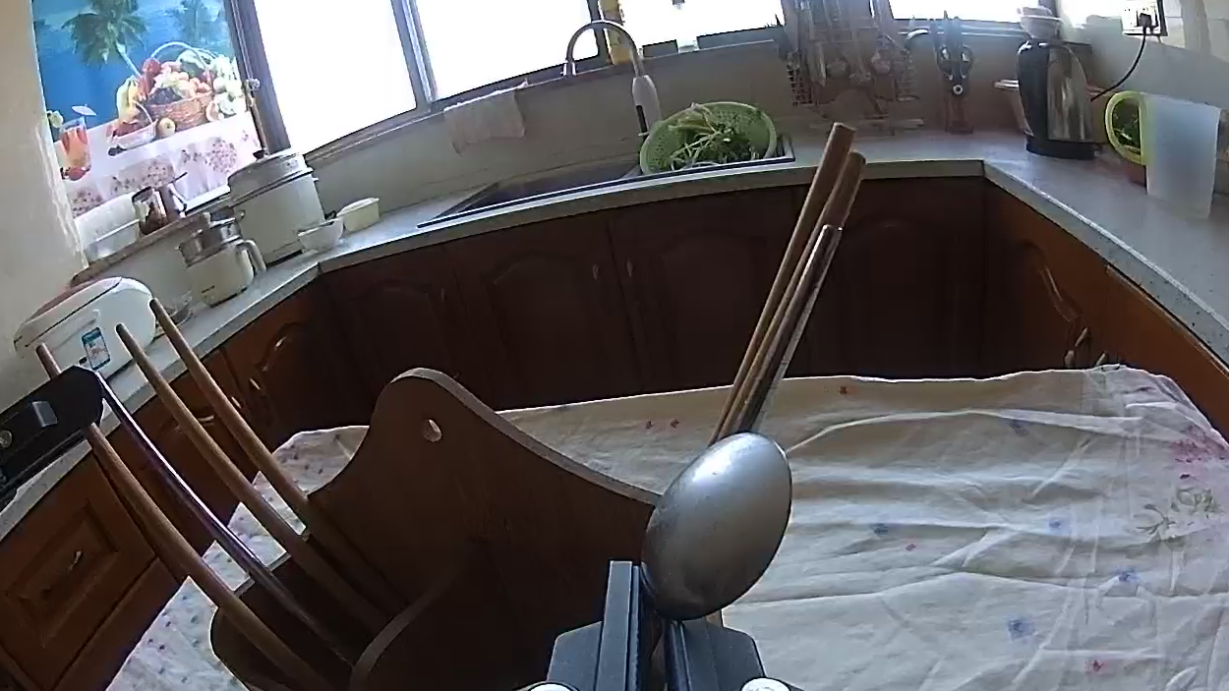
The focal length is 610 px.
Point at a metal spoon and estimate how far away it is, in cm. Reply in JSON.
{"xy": [713, 535], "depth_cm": 9.9}
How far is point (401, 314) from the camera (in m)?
1.283
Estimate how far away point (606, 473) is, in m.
0.400
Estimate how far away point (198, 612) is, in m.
0.355
